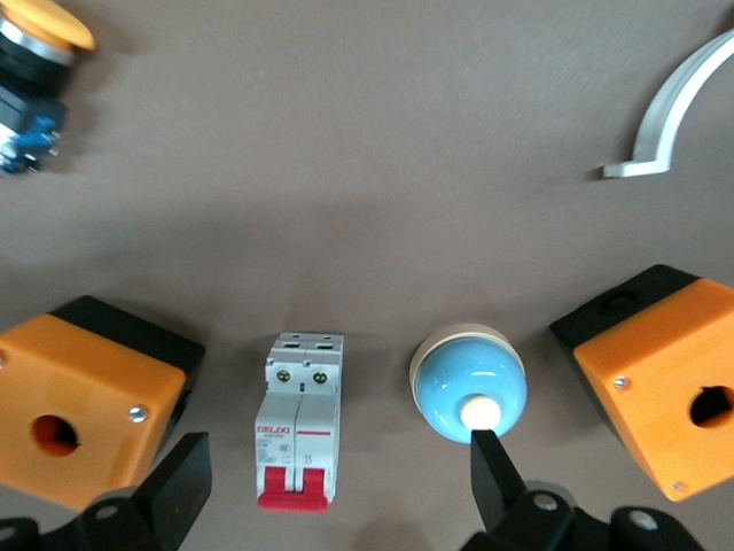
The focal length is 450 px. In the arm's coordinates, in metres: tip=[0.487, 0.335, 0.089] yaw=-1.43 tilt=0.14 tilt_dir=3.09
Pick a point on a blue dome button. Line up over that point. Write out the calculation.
Blue dome button: at (469, 383)
Going straight down, the gripper lands at: (353, 339)
Error right in the image ≈ 0.059 m
Error up in the image ≈ -0.008 m
Image right, in the arm's axes = (cos(yaw), sin(yaw)) = (cos(-1.43), sin(-1.43)) = (0.140, -0.990)
Image up, in the arm's axes = (-sin(yaw), cos(yaw)) = (0.990, 0.140)
Move = error right × image right + error up × image up = 0.059 × (0.140, -0.990) + (-0.008) × (0.990, 0.140) = (0.000, -0.060) m
New position = tip + move = (0.487, 0.335) + (0.000, -0.060) = (0.487, 0.275) m
Distance to move = √(0.000² + (-0.060)²) = 0.060 m
Lined up before the move (within 0.02 m)? 0.060 ≥ 0.02, so no
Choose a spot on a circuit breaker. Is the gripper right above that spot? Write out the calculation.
Circuit breaker: at (298, 416)
Going straight down, the gripper lands at: (353, 339)
Error right in the image ≈ -0.022 m
Error up in the image ≈ -0.012 m
Image right, in the arm's axes = (cos(yaw), sin(yaw)) = (cos(-1.43), sin(-1.43)) = (0.140, -0.990)
Image up, in the arm's axes = (-sin(yaw), cos(yaw)) = (0.990, 0.140)
Move = error right × image right + error up × image up = -0.022 × (0.140, -0.990) + (-0.012) × (0.990, 0.140) = (-0.015, 0.020) m
New position = tip + move = (0.487, 0.335) + (-0.015, 0.020) = (0.472, 0.355) m
Distance to move = √((-0.015)² + 0.020²) = 0.025 m
Lined up (within 0.02 m)? 0.025 ≥ 0.02, so no
